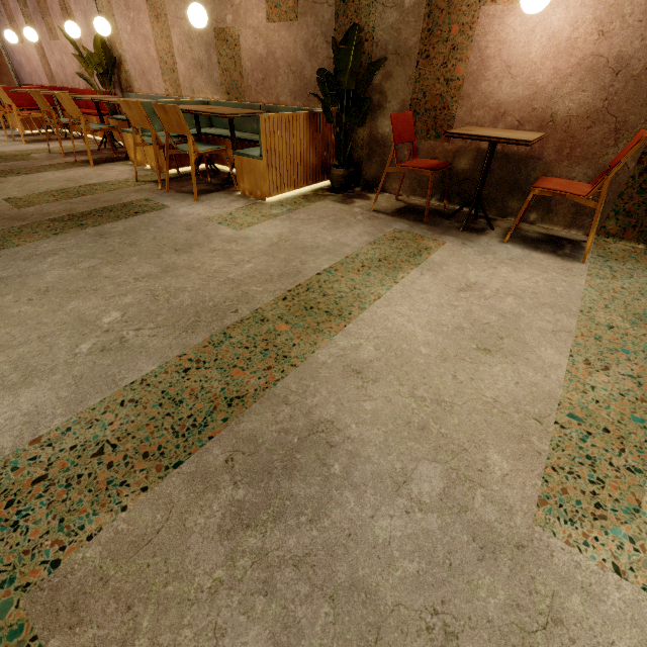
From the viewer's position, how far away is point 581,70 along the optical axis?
2.51 metres

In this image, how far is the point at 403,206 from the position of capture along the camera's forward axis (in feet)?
11.5

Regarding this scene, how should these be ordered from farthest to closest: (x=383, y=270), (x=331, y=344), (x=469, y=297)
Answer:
(x=383, y=270), (x=469, y=297), (x=331, y=344)

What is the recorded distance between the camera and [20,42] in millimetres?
7773

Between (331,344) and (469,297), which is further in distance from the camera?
(469,297)

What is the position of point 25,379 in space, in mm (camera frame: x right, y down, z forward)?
(-1286, 242, 1397)

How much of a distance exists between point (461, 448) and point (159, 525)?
40.6 inches

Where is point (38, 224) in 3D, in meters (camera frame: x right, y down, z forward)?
(-2.47, -0.86, 2.81)

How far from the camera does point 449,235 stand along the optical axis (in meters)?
2.89

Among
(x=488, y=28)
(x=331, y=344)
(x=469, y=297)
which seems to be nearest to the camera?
(x=331, y=344)

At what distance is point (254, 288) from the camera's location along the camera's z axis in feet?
6.75

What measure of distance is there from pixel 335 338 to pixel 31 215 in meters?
3.22

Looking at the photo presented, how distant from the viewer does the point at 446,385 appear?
144 cm

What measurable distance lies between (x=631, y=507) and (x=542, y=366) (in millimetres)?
648

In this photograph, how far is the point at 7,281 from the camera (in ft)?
6.70

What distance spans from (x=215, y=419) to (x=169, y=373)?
36cm

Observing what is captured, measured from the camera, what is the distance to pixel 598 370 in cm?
154

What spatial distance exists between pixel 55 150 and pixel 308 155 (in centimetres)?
487

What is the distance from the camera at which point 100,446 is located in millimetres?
1156

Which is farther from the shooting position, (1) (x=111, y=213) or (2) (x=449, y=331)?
(1) (x=111, y=213)

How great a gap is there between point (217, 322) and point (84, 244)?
1620 mm

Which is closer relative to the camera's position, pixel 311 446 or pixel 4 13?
pixel 311 446

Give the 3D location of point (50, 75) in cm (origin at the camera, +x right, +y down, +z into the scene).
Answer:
(-646, -586, 764)
